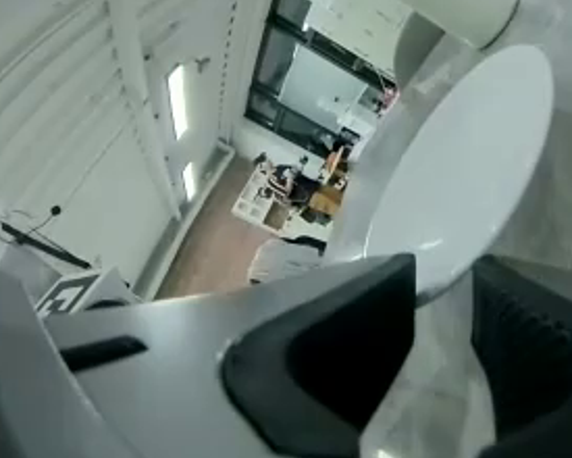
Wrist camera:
Prompt: Quick one: pixel [510, 246] nearer the lens than pixel [512, 11]?
A: Yes
B: No
Response: A

Prompt: Measure how far pixel [512, 11] and pixel [471, 371] are from each other.
A: 66.7 centimetres
B: 30.8 centimetres
C: 45.3 centimetres
Response: B

Prompt: Tell me how far into the scene pixel [356, 132] sits, measured from the camera.
A: 865.7 centimetres
B: 122.2 centimetres
C: 450.7 centimetres
D: 234.6 centimetres
Response: C

Prompt: Give me the depth of pixel [225, 113].
A: 1084.3 centimetres
B: 2204.3 centimetres
C: 533.4 centimetres
D: 262.4 centimetres
Response: C

Prompt: Which is at a greater distance from the camera, pixel [429, 338] or pixel [471, 371]?
A: pixel [471, 371]
B: pixel [429, 338]
Response: B

